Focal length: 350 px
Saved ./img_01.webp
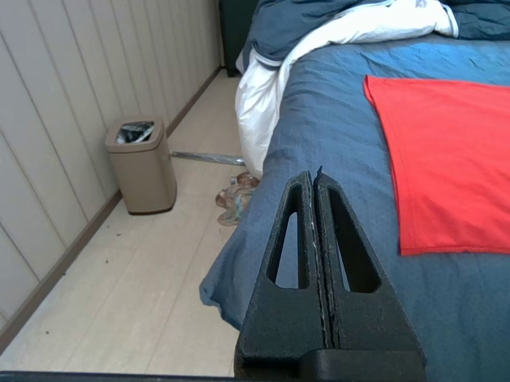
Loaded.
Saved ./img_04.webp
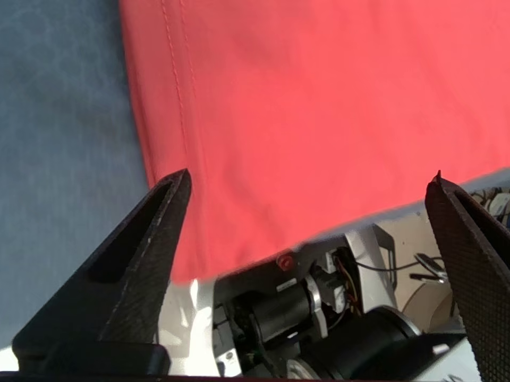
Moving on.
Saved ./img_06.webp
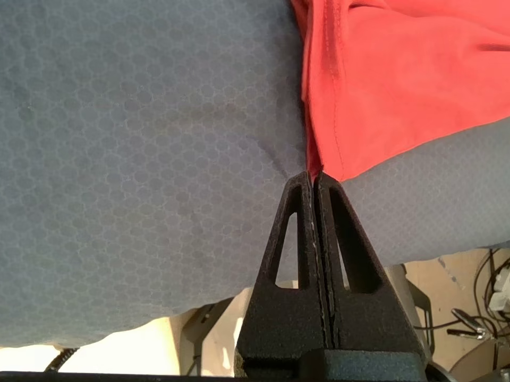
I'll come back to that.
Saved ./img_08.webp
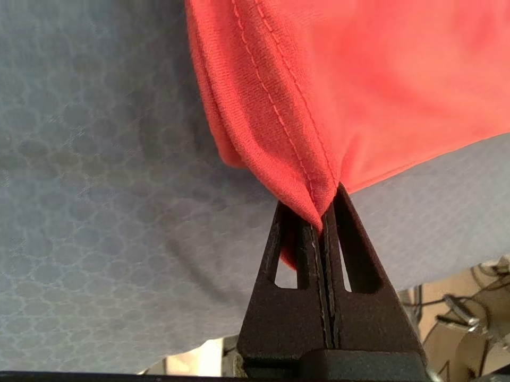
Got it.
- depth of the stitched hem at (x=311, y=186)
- 0.1 m
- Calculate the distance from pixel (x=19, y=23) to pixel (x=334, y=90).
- 0.1 m
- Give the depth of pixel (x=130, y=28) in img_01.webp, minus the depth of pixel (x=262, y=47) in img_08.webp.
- 1.2 m
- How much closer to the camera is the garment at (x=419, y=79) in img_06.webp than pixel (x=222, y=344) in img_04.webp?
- 0.4 m
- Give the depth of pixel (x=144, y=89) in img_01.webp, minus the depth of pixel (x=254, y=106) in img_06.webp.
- 1.2 m
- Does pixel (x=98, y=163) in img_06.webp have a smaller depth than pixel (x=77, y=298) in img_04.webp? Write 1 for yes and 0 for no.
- 0
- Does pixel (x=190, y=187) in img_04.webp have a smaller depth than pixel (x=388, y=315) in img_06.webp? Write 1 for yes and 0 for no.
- 0
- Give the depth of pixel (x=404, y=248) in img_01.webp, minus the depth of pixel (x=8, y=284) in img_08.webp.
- 0.3 m
